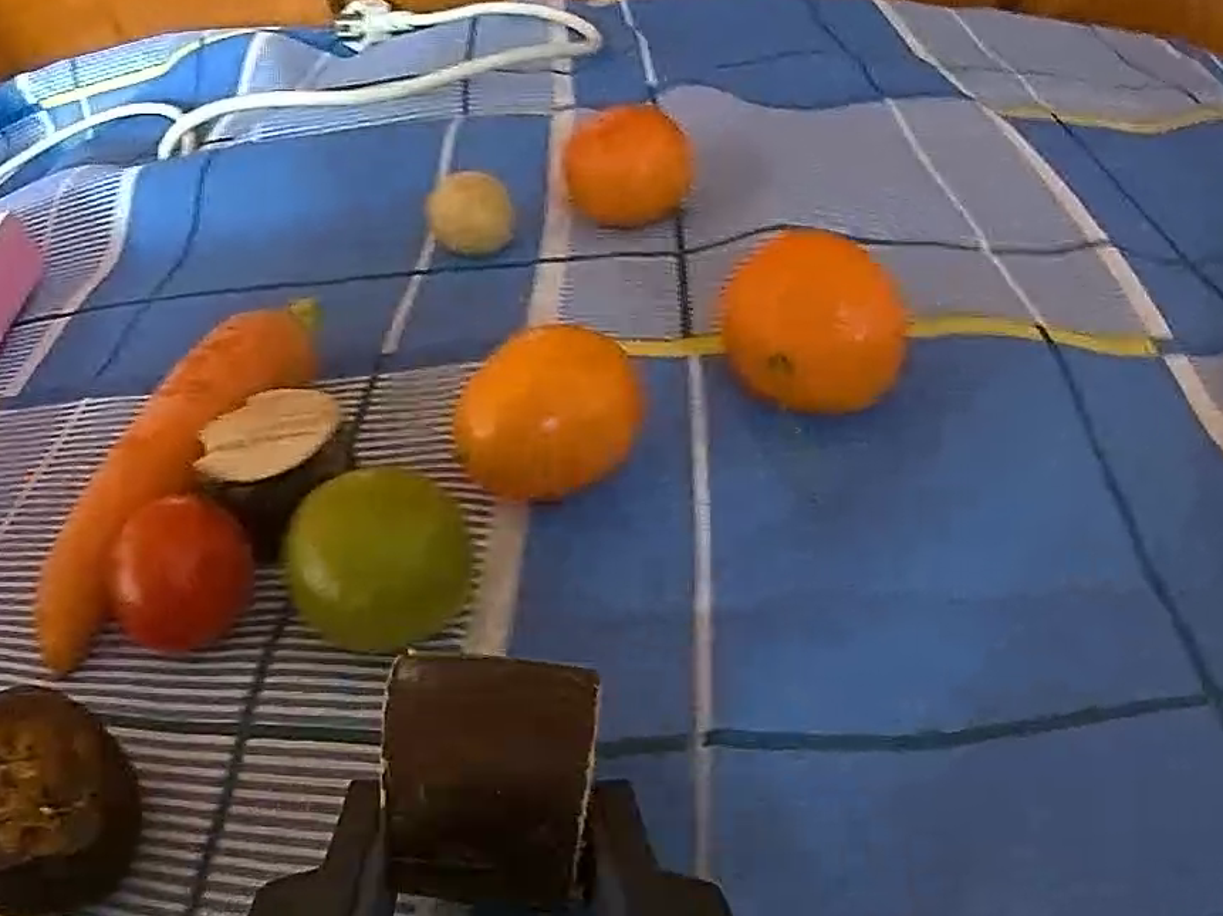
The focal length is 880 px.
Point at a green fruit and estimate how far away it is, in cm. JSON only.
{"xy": [375, 558], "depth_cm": 14.6}
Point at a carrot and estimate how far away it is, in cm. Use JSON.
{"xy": [166, 469], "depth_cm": 17.4}
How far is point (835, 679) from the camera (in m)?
0.138
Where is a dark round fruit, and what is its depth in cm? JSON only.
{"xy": [34, 821], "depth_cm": 12.2}
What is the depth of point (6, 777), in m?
0.127
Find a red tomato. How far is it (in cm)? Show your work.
Position in the image: (181, 573)
Edge pixels: (181, 494), (181, 653)
Size in the image = 653 − 494 = 159 px
True size ≈ 3.1 cm
Distance = focal length × true size ÷ size in the image = 880 × 3.1 ÷ 159 = 17.2 cm
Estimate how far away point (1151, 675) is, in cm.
12.2
